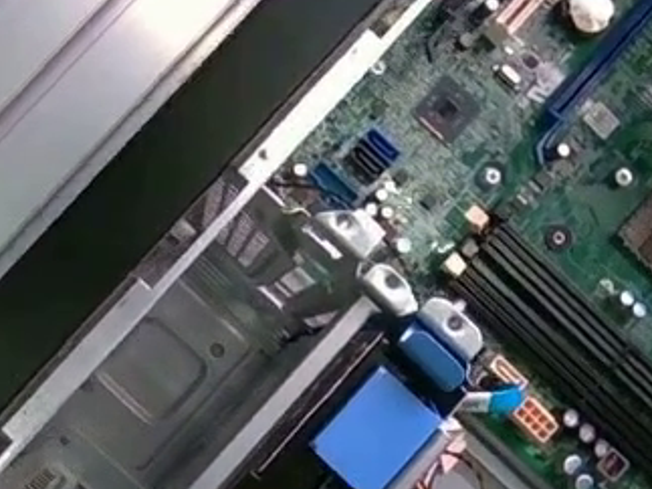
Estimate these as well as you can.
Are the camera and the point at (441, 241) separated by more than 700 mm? no
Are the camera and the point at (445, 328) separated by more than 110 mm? yes
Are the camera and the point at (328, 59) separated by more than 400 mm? no
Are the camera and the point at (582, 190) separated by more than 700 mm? no
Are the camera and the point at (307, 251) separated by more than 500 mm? no
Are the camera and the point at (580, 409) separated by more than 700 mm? no
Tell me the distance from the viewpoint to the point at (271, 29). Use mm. 179 mm
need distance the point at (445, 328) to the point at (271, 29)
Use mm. 79 mm
